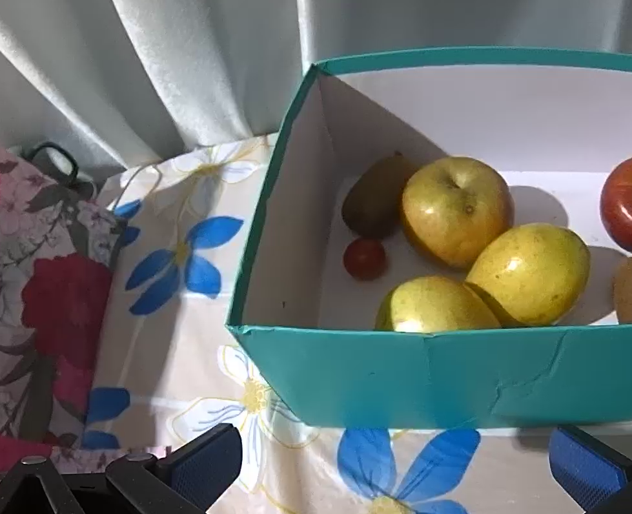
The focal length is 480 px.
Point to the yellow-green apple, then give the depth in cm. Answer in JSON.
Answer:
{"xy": [454, 208], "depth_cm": 26.5}

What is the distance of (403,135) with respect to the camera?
13.58 inches

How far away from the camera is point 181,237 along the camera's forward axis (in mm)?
391

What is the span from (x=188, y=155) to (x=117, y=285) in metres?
0.152

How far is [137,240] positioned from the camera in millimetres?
408

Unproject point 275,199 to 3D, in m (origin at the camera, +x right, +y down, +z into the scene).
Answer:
(-0.021, -0.030, 0.249)

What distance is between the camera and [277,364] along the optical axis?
0.199 metres

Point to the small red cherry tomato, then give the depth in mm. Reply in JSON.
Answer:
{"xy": [365, 259], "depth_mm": 306}

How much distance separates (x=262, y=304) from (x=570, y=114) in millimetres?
246

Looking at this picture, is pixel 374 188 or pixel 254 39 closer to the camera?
pixel 374 188

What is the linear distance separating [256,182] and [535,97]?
0.233 meters

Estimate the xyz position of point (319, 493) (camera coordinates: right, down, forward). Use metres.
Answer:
(-0.001, 0.126, 0.238)

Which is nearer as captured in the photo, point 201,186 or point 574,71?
point 574,71

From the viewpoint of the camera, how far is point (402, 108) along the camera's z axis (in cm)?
32.5

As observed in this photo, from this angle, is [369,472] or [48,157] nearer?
[369,472]

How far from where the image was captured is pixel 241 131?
1.457ft

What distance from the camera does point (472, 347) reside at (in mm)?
163

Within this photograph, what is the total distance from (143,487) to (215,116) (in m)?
0.390

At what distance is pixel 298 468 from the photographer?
0.813 feet
